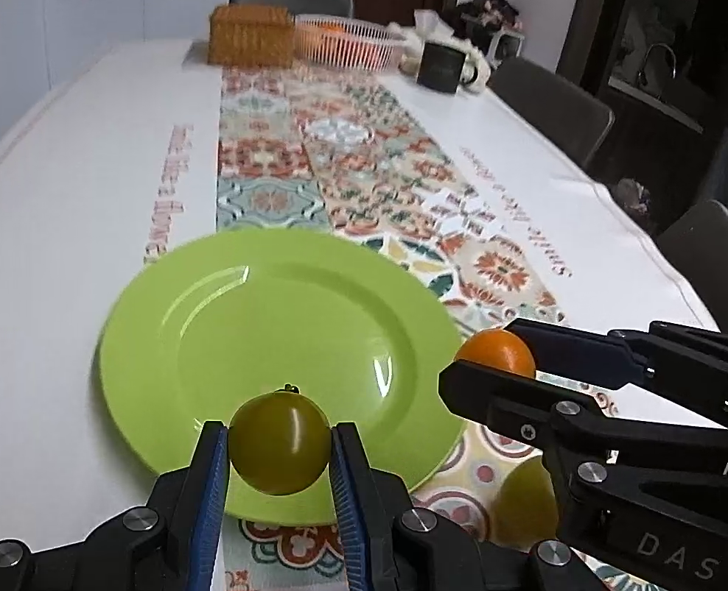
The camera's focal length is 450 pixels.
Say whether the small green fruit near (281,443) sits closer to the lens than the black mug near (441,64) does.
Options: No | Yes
Yes

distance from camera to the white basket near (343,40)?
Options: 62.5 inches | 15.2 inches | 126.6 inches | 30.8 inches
30.8 inches

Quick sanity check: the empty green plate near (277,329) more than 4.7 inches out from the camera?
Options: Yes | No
Yes

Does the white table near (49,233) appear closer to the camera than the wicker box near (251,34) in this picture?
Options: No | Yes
Yes

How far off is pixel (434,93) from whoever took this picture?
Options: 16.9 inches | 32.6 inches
32.6 inches

